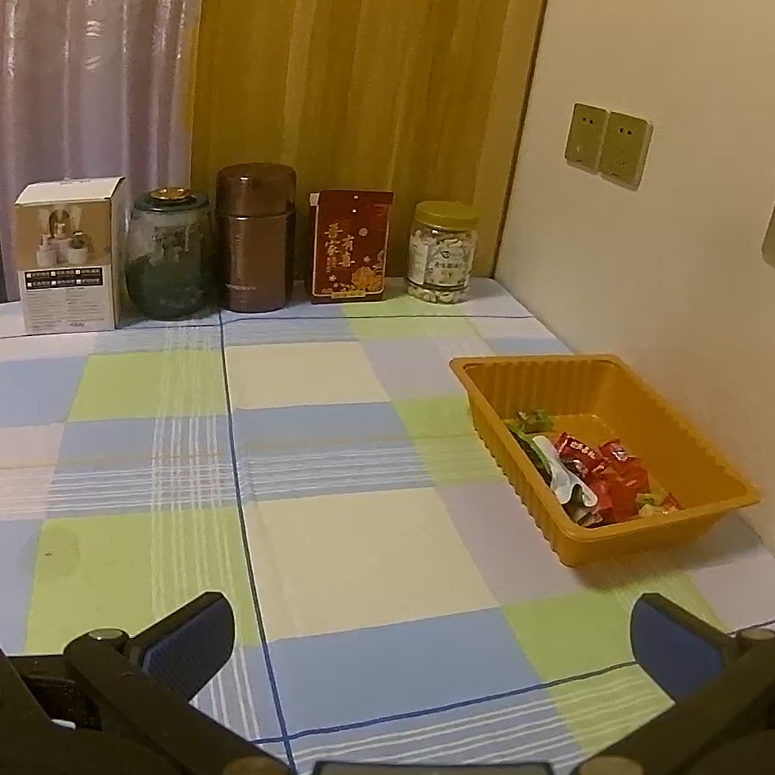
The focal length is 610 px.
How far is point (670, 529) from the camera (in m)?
0.48
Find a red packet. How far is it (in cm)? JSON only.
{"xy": [352, 248], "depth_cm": 81.8}
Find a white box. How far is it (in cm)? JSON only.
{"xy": [70, 256], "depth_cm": 64.2}
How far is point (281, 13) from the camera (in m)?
0.66
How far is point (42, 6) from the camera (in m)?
1.01
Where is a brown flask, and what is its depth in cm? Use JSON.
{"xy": [254, 236], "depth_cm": 75.4}
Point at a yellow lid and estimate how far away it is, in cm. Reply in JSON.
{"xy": [447, 214], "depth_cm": 85.4}
